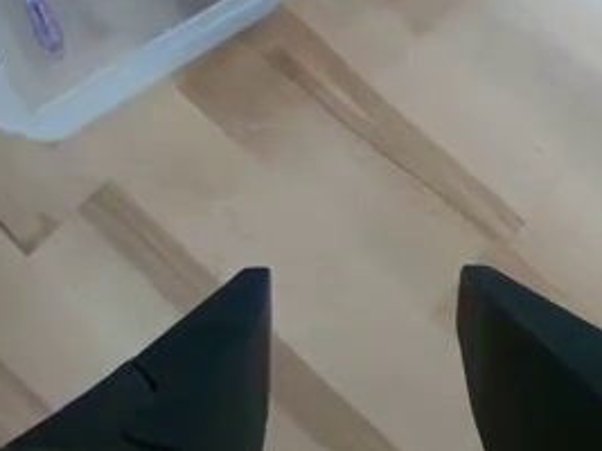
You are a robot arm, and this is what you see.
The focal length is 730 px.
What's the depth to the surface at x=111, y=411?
64 mm.
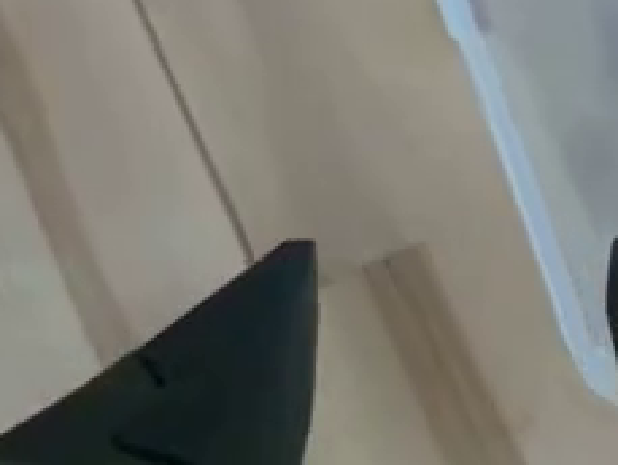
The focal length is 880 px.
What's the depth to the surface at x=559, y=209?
233 mm.
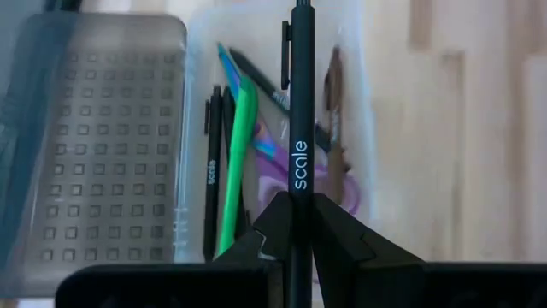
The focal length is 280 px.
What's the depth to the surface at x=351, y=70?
229 mm.
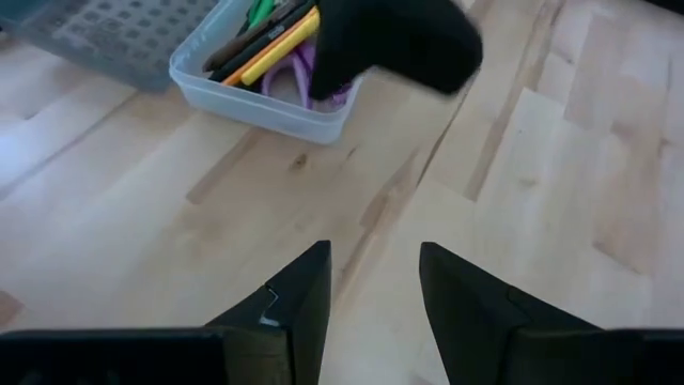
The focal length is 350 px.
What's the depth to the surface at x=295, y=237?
225 mm.
